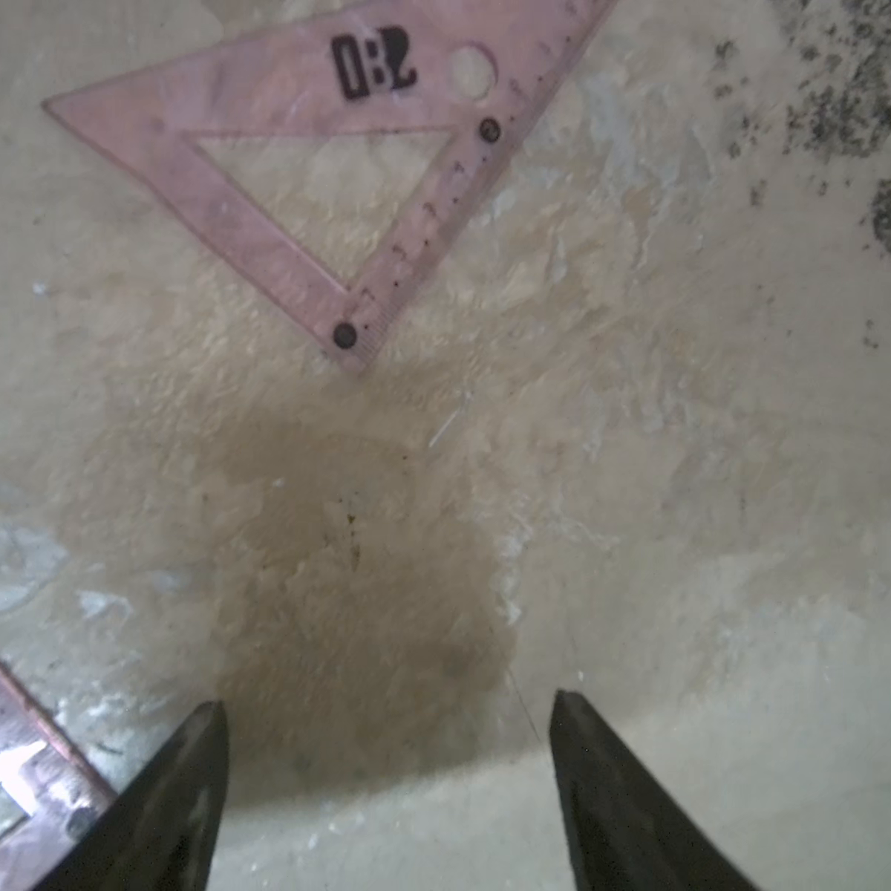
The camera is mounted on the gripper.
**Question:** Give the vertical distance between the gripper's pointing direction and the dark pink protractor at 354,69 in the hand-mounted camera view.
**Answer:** 10.5 cm up

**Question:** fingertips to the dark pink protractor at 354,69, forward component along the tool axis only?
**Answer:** Approx. 5.3 cm

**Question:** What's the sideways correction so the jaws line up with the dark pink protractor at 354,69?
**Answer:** 0.7 cm left

